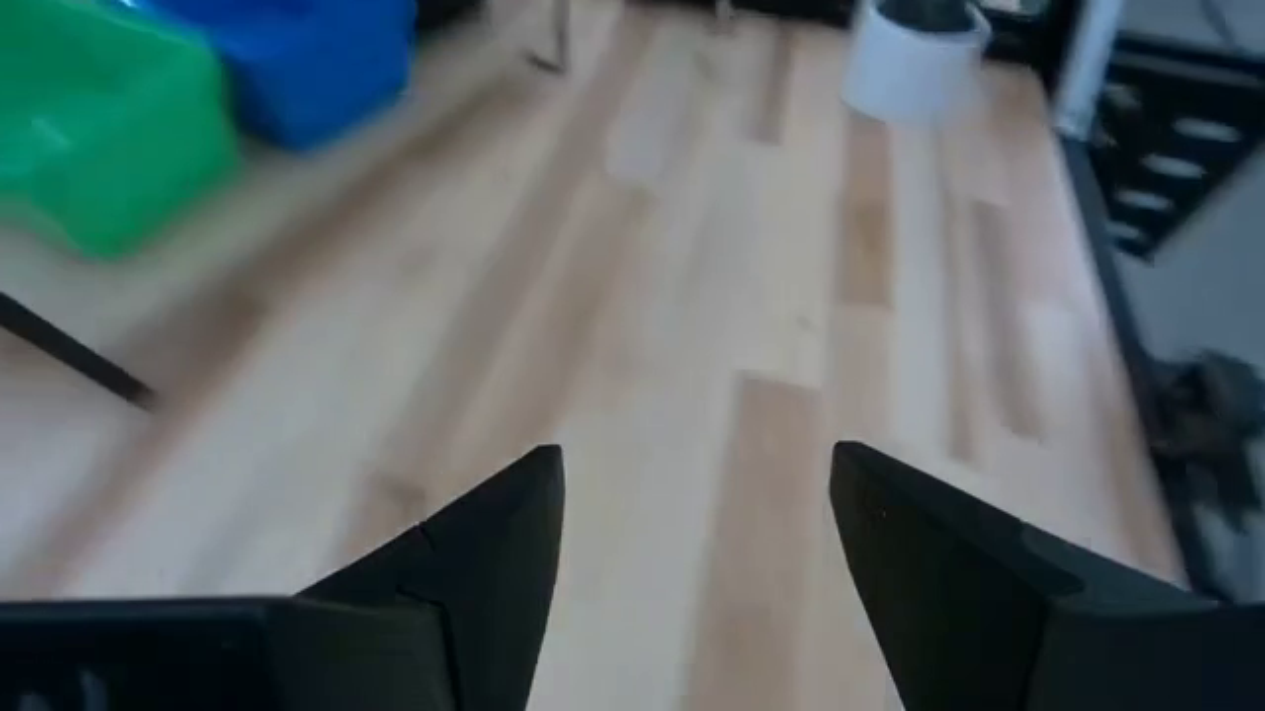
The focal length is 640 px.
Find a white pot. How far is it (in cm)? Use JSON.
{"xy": [912, 79], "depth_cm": 51.5}
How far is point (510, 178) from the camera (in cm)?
45.7
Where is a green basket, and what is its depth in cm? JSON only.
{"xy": [115, 127], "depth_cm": 29.7}
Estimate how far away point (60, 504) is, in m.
0.292
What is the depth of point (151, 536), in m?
0.287
